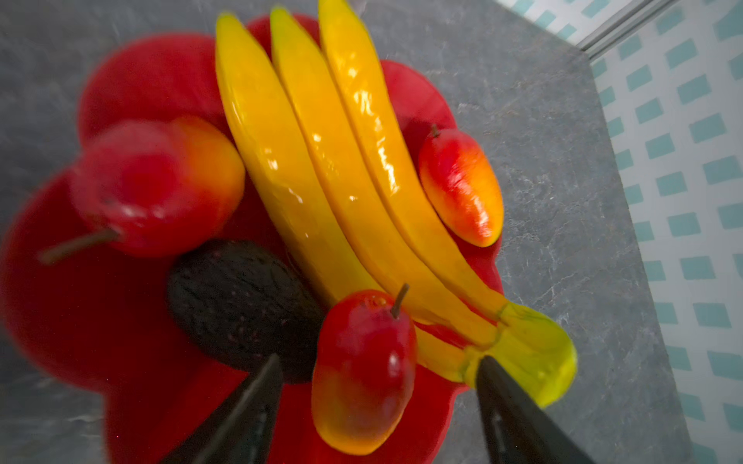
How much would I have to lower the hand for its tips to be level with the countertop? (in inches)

The drop is 3.5 inches.

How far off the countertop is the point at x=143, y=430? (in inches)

It's 1.8 inches up.

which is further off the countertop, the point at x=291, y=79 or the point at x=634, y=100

It's the point at x=291, y=79.

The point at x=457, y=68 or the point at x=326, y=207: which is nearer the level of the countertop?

The point at x=457, y=68 is lower.

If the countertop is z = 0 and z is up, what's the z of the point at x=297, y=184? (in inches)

It's 1.8 inches up.

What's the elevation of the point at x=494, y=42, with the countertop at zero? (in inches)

It's 0.0 inches up.

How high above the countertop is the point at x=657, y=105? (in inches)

Its height is 2.0 inches.

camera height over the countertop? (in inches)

It's 7.3 inches up.

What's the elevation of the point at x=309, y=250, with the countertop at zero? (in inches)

Its height is 1.4 inches.

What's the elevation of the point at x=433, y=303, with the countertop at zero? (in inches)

Its height is 2.1 inches.

